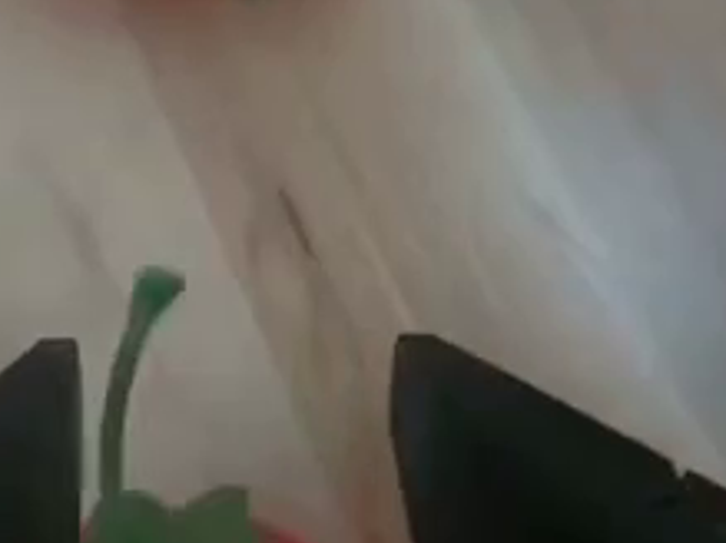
depth of point 190,329
Roughly is fine.

14 centimetres

how far is it point 363,481 to point 190,329
Roughly is fine.

3 centimetres

what depth is point 256,193 at
Roughly is fine.

14 centimetres

Say which is nearer to the lens: point 661,200 or point 18,372.

point 18,372

Checking: how far is point 363,481 from my camera right now? Roughly is fine.

14 centimetres

Estimate the distance between the camera and point 658,279. Roughly is fine.

14 centimetres

Checking: how far is point 280,134 from my camera right now? Roughly is fine.

15 centimetres

